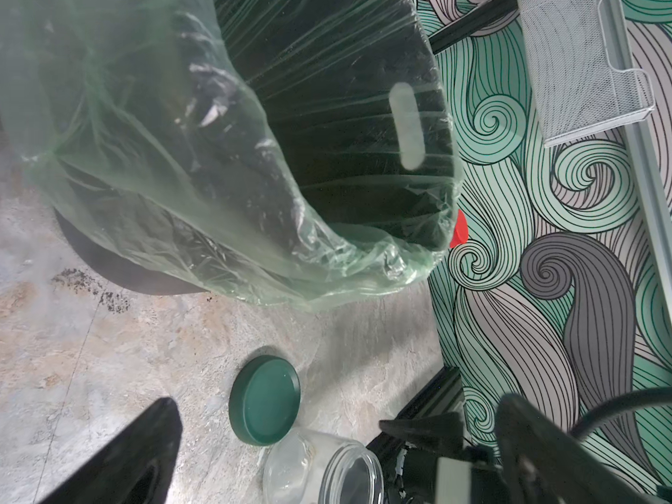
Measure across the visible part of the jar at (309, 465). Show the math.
Actual size ≈ 12.3 cm
Edges: (264, 465), (379, 465)
Size in pixels = 379 − 264 = 115 px
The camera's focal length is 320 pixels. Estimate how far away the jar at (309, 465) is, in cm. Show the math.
Distance from the camera = focal length × actual size / size in pixels = 320 × 12.3 / 115 = 34.2 cm
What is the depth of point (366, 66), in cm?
26.9
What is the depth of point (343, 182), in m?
0.287
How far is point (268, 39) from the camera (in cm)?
27.4
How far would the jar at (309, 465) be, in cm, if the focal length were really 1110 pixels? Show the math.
Distance from the camera = focal length × actual size / size in pixels = 1110 × 12.3 / 115 = 118.7 cm
